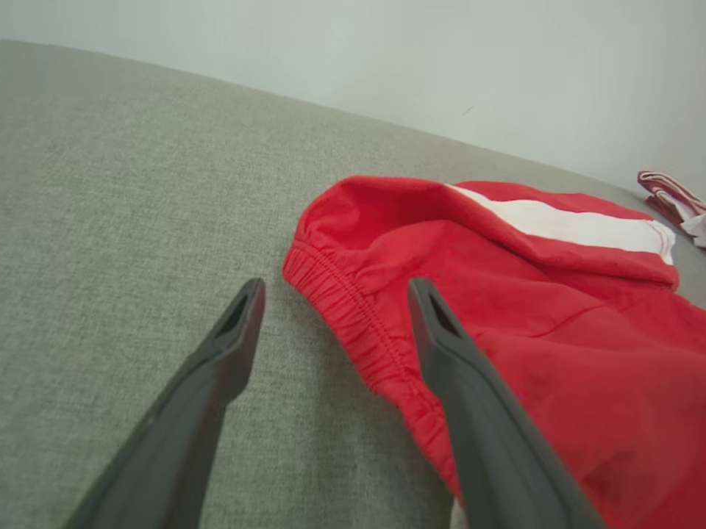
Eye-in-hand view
Query: How far away does the spot at 16,70 sit from the point where this was shot?
Result: ~238 millimeters.
Query: Work out which of the spot at 568,176 and the spot at 372,182 is closer to the camera.
Result: The spot at 372,182.
Query: Camera-to-spot at 96,372 range?
Result: ~117 millimeters.
Query: From where the camera stands, is the spot at 379,427 or the spot at 497,490 closer?
Result: The spot at 497,490.
Query: Not the pixel distance, the real one: how far is the spot at 426,494 from the spot at 372,182?
Result: ~124 millimeters.
Query: Camera-to-spot at 426,494 range?
Result: ~127 millimeters.
Query: Estimate how far the spot at 568,176 lies from the spot at 96,372 in the physical scene.
Result: ~465 millimeters.
